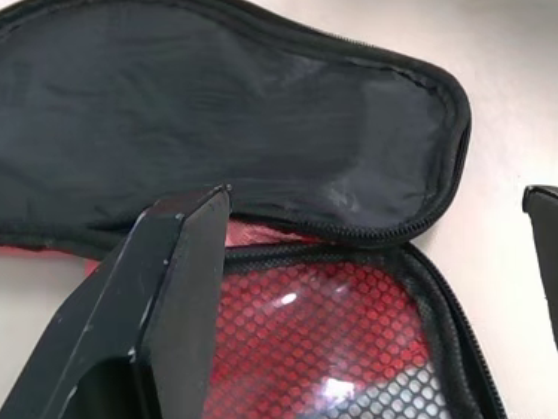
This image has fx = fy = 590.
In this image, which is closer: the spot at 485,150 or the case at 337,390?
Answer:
case at 337,390
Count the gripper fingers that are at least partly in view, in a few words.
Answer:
Two gripper fingers
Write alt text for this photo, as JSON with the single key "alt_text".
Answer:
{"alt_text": "A black and red zippered case with a honeycomb-patterned panel lies open on a pale surface, with dark gripper fingers at the edges of the view."}
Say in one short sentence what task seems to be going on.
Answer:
The gripper seems to be opening or closing a zippered case.
